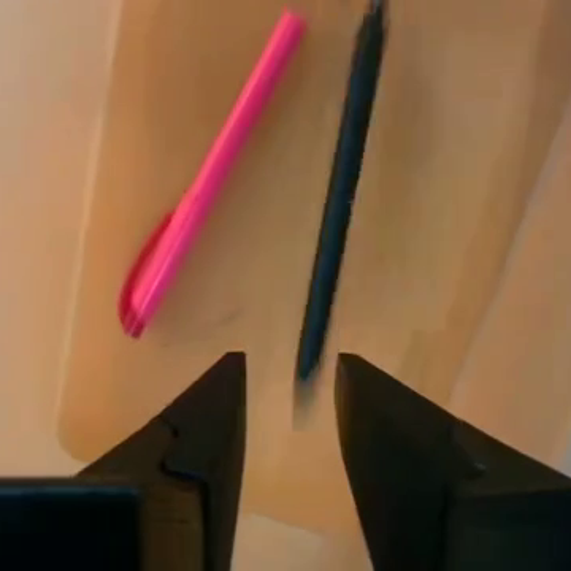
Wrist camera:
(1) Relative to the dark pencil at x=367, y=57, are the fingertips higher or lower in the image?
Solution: lower
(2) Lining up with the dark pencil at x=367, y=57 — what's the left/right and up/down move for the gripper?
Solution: 31 millimetres right, then 71 millimetres up
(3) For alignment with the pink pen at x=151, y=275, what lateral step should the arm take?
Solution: 52 millimetres left
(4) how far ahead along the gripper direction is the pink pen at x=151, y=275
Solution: 102 millimetres
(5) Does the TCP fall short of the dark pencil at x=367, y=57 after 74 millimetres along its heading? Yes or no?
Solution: yes
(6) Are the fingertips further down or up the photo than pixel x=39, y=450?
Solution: up
